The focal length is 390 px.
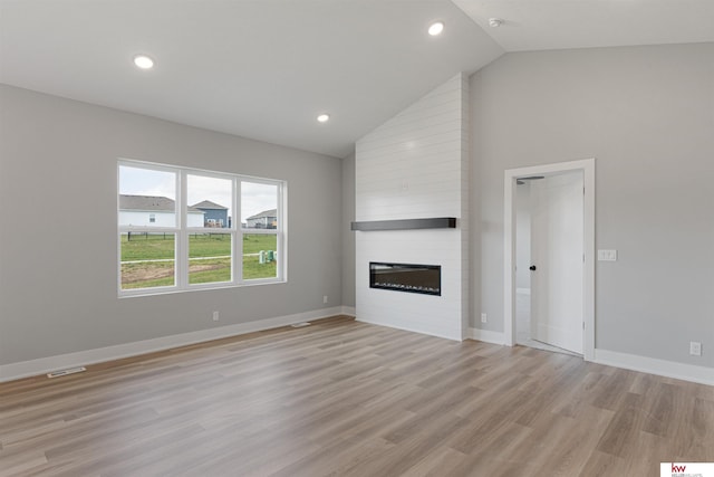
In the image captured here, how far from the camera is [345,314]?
6824 mm

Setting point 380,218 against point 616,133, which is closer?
point 616,133

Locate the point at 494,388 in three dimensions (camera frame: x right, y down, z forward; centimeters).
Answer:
(121, 132, 341)

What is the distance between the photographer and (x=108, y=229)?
14.0 feet

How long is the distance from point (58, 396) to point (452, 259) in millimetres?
4300

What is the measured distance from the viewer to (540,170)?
4.52 m

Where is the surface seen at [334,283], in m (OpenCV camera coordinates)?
(-0.40, 0.78, 6.80)

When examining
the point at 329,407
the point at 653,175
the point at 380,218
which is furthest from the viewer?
the point at 380,218

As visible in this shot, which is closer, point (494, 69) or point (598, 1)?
point (598, 1)

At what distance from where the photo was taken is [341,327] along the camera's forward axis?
18.9 ft

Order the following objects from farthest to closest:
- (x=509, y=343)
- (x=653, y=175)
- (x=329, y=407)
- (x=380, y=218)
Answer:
(x=380, y=218), (x=509, y=343), (x=653, y=175), (x=329, y=407)

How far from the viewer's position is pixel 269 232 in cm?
598

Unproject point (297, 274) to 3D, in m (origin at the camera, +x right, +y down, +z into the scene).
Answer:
(-0.96, 0.57, 6.20)

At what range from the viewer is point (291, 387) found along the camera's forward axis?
11.3 feet

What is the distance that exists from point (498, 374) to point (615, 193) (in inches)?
86.9

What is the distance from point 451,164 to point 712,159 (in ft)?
8.34

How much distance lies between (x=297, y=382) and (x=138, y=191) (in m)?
2.99

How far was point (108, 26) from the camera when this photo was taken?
125 inches

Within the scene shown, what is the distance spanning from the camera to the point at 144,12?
311 cm

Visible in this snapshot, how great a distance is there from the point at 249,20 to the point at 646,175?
403 cm

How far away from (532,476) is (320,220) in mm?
4968

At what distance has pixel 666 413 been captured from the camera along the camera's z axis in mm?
2889

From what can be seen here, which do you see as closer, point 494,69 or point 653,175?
point 653,175
